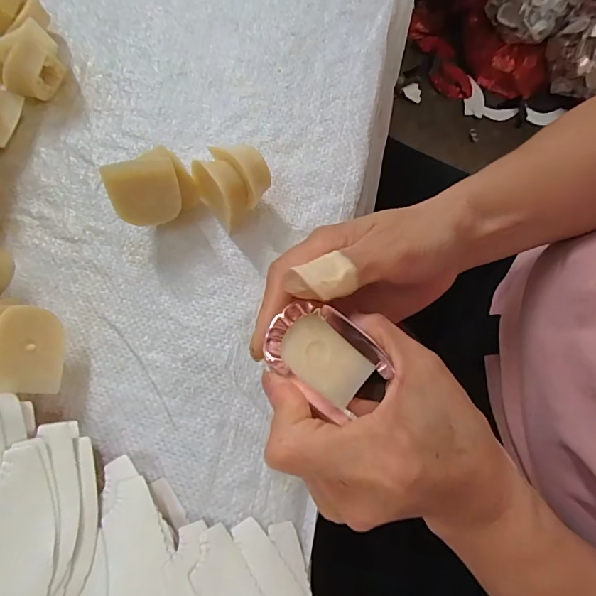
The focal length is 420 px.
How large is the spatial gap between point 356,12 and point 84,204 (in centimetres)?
24.3

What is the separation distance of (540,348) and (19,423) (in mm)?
302

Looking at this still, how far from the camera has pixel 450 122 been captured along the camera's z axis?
3.619 ft

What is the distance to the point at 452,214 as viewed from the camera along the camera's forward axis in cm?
22.2

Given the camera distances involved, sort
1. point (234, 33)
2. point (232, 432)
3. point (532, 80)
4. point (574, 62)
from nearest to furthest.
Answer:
point (232, 432) < point (234, 33) < point (574, 62) < point (532, 80)

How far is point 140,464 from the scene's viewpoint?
0.245m

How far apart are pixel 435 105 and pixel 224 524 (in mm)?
1148

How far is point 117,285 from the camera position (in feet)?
0.889

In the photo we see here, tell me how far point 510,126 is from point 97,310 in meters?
1.164

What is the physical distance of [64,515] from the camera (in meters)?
0.211

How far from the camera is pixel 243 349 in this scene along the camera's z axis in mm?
259

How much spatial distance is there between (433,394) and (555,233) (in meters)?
0.157

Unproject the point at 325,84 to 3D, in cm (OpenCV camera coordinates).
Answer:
(2.0, -15.3, 30.4)

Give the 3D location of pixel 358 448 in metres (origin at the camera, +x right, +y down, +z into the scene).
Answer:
(0.021, 0.053, 0.149)

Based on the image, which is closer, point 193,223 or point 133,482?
point 133,482

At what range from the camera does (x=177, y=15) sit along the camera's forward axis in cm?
31.9

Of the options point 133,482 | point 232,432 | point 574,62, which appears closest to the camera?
point 133,482

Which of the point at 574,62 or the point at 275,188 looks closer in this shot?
the point at 275,188

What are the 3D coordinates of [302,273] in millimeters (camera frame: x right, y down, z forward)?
(2, -11, 181)

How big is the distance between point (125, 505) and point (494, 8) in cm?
124.0

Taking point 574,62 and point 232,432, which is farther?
point 574,62

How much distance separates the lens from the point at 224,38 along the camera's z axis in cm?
31.4

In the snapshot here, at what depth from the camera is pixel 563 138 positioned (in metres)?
0.251
